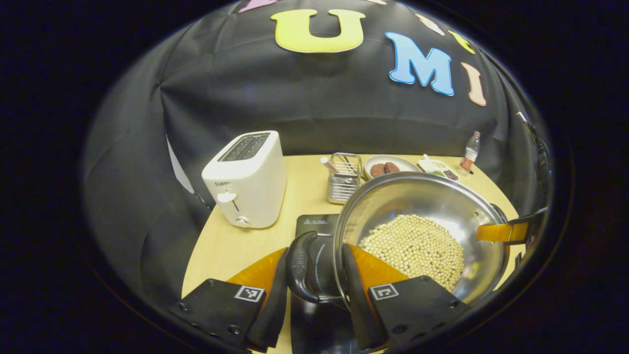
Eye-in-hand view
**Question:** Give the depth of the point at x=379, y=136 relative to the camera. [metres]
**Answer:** Close to 0.585 metres.

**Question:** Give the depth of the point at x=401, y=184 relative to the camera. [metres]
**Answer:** Close to 0.227 metres.

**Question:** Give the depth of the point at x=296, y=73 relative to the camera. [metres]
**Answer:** Close to 0.420 metres.

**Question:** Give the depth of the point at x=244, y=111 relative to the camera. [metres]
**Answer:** Close to 0.500 metres.

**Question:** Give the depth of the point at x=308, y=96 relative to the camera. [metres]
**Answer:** Close to 0.481 metres.

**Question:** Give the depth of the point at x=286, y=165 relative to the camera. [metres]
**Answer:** Close to 0.588 metres.

